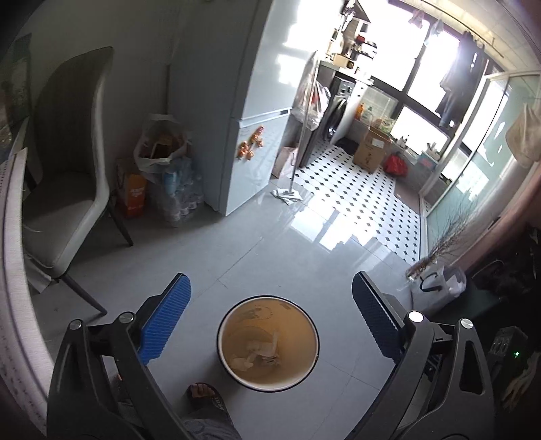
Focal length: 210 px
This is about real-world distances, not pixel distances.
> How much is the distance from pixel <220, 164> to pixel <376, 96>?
2.39 metres.
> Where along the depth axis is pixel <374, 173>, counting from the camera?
2.18 metres.
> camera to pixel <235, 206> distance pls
1.18 metres.
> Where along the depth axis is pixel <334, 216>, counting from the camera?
1.43 metres.
